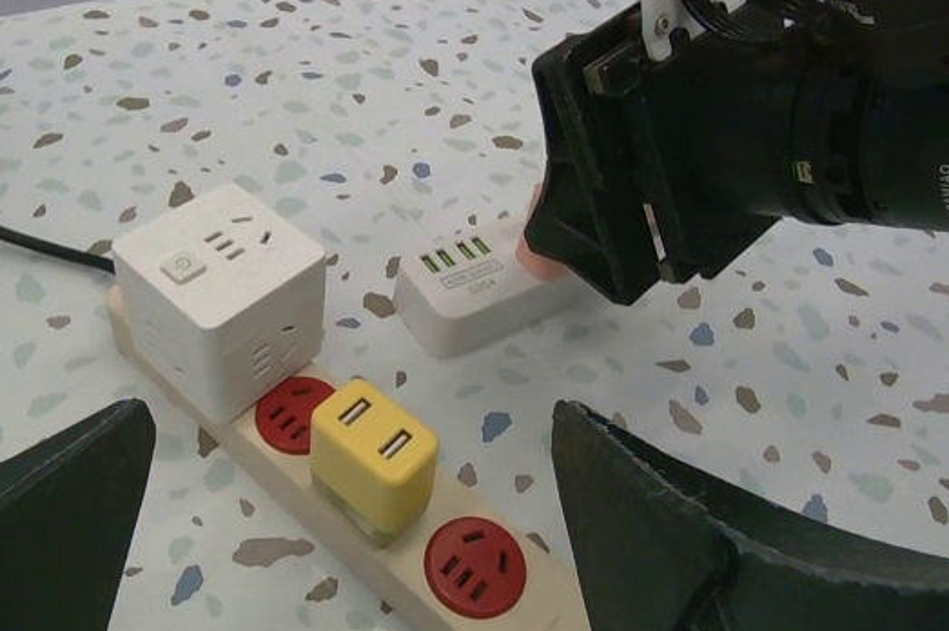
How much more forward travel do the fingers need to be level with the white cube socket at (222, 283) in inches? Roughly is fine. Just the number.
4
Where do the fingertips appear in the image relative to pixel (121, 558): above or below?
above
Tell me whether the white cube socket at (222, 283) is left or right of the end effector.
left
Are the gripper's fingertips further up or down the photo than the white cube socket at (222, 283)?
down
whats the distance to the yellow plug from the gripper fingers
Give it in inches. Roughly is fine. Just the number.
3
